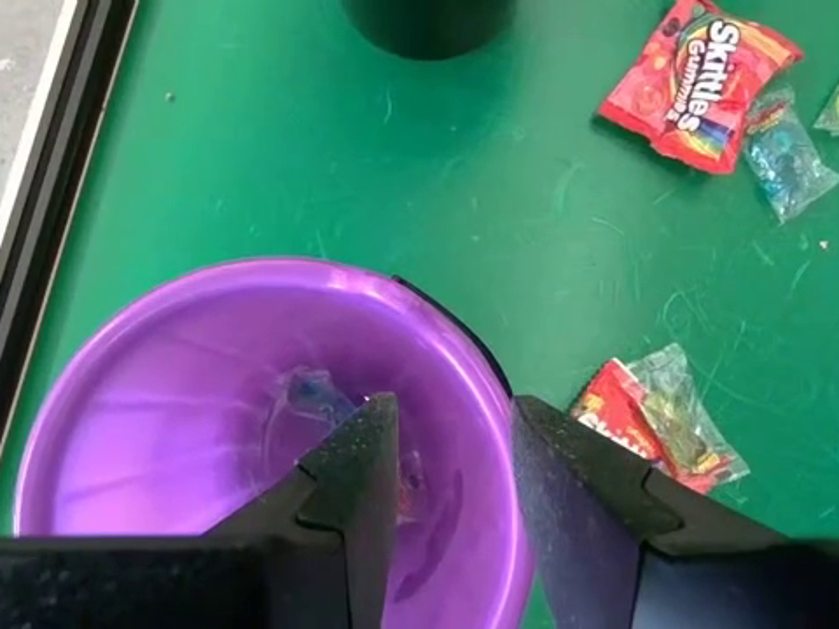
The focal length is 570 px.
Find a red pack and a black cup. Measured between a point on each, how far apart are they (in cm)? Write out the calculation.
Red pack: at (712, 58), depth ≈ 30.4 cm
Black cup: at (425, 28), depth ≈ 29.1 cm
Gap across the image ≈ 15.6 cm
Depth gap = 30.4 - 29.1 = 1.3 cm
Straight-line distance = √(gap across the image² + depth gap²) = √(15.6² + 1.3²) = 15.7 cm
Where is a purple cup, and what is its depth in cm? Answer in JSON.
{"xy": [152, 453], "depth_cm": 23.8}
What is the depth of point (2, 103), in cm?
121.7
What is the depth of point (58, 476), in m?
0.190
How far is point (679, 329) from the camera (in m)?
0.311
